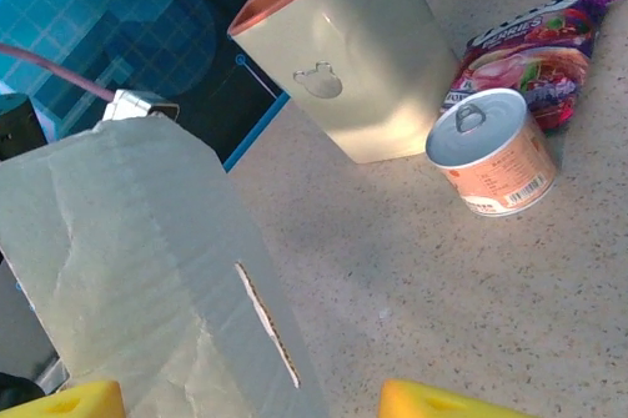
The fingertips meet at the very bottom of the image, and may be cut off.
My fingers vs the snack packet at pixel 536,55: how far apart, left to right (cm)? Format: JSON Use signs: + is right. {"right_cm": 23.7}
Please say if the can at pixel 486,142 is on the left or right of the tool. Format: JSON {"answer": "right"}
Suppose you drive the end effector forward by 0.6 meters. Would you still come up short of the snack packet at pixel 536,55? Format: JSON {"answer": false}
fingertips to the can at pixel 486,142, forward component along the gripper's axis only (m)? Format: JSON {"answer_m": 0.264}
